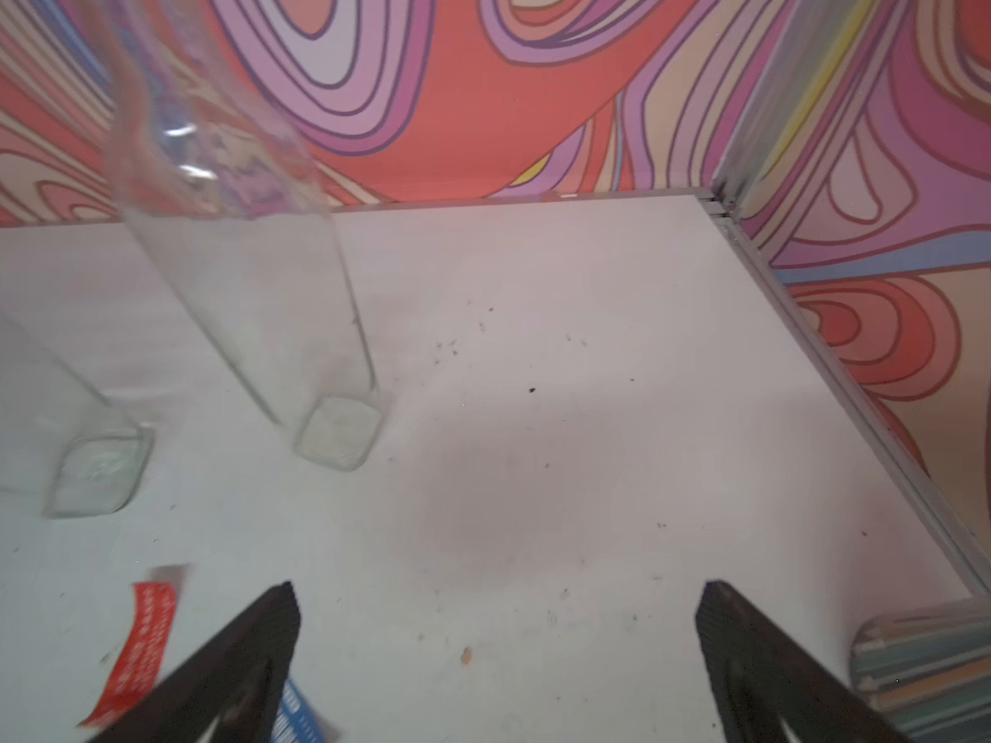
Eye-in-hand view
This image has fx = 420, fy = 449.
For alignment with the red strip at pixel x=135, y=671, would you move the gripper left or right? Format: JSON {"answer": "left"}
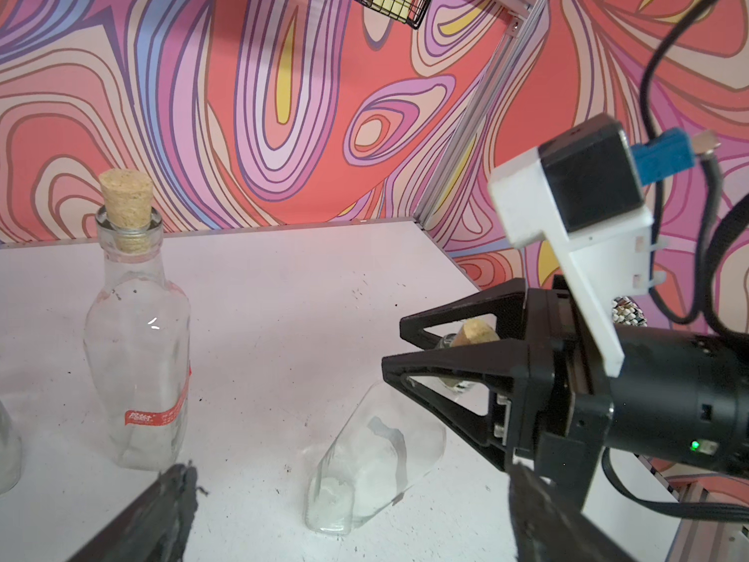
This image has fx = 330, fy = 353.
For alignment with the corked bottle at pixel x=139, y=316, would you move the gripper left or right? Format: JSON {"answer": "left"}
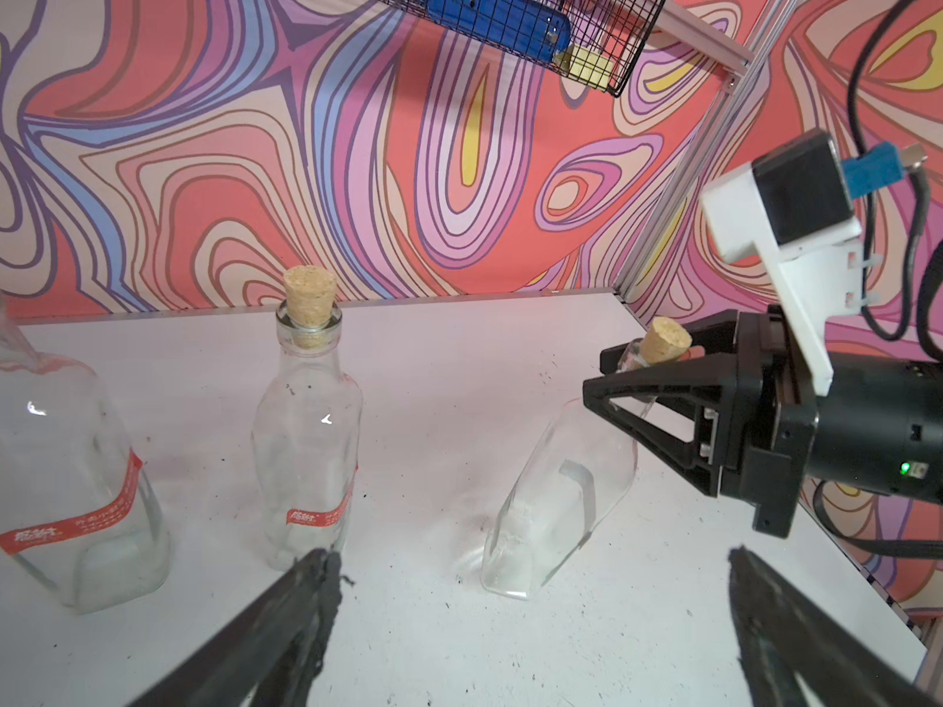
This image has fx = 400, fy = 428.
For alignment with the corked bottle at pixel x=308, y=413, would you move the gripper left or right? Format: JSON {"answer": "left"}
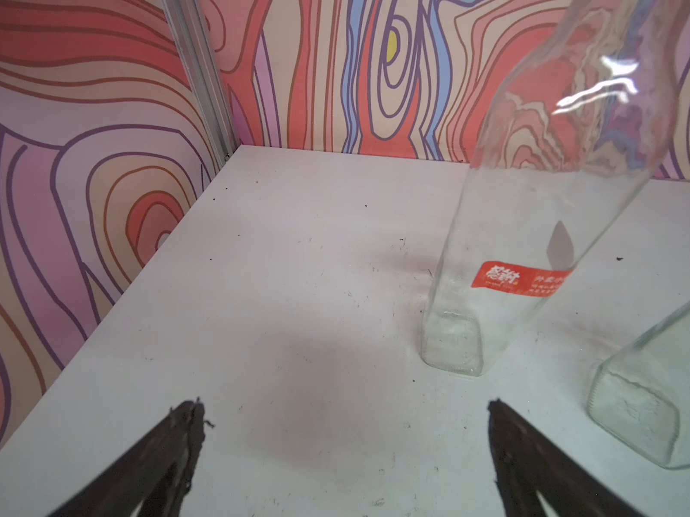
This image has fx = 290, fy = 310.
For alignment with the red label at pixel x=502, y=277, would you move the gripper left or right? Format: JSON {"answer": "right"}
